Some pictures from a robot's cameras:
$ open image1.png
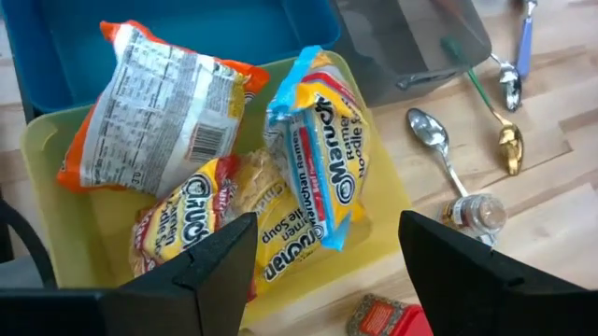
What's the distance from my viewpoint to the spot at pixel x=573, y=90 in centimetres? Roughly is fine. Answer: 43 cm.
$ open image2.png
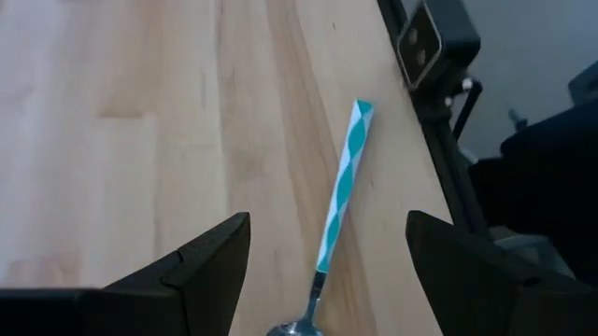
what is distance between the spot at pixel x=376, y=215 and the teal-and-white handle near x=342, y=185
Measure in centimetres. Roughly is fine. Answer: 3 cm.
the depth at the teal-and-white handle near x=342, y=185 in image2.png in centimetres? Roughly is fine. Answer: 20 cm.
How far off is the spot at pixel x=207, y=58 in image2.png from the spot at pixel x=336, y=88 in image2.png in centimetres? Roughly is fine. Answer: 11 cm.
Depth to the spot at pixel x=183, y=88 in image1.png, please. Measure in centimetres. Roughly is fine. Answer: 20 cm.
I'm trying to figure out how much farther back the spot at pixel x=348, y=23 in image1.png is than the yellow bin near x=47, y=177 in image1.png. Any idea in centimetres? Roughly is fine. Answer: 16 cm.
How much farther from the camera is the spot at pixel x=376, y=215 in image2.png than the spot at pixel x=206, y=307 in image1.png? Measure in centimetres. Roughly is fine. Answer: 13 cm.
